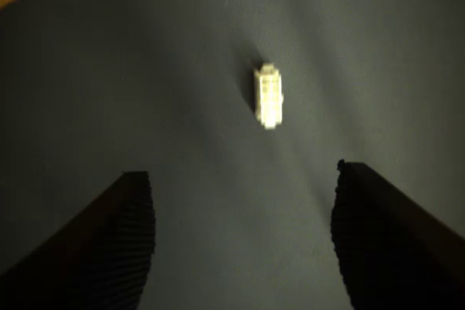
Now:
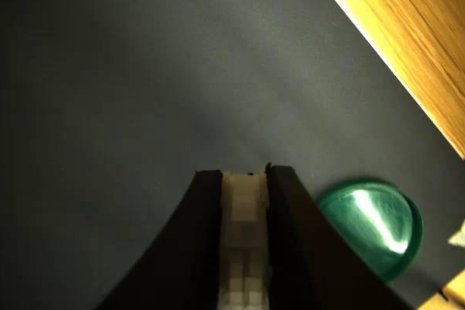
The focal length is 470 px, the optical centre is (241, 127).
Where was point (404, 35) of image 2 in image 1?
out of view
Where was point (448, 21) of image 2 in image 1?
out of view
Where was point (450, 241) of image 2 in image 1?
out of view
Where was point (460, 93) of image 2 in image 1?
out of view
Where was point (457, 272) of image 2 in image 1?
out of view
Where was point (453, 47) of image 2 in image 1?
out of view
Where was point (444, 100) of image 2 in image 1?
out of view
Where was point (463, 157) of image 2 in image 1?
out of view
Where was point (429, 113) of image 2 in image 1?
out of view
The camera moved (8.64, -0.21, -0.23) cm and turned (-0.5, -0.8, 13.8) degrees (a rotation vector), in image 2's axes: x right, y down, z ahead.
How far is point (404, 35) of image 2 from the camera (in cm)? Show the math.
Match in image 1: out of view, so can't triangulate
Depth: about 30.2 cm
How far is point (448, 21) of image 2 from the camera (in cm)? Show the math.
Match in image 1: out of view, so can't triangulate
Depth: about 30.3 cm
